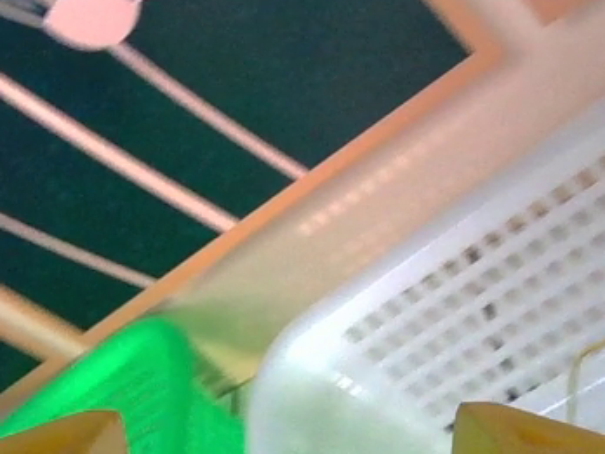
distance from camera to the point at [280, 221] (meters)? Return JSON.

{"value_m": 0.390}

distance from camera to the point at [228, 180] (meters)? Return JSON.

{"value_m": 0.372}

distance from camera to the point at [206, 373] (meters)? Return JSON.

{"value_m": 0.479}

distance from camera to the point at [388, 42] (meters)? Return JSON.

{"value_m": 0.317}

